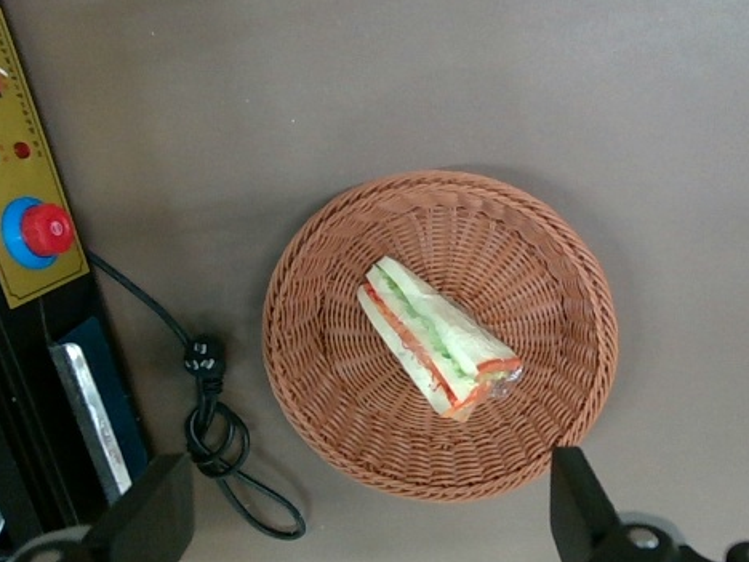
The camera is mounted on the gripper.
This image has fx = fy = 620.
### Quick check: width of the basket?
Roughly 11.5 in.

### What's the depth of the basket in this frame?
Roughly 22.2 in.

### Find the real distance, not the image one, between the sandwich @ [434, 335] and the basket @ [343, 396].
Roughly 5.9 in.

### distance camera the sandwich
Roughly 18.3 in.

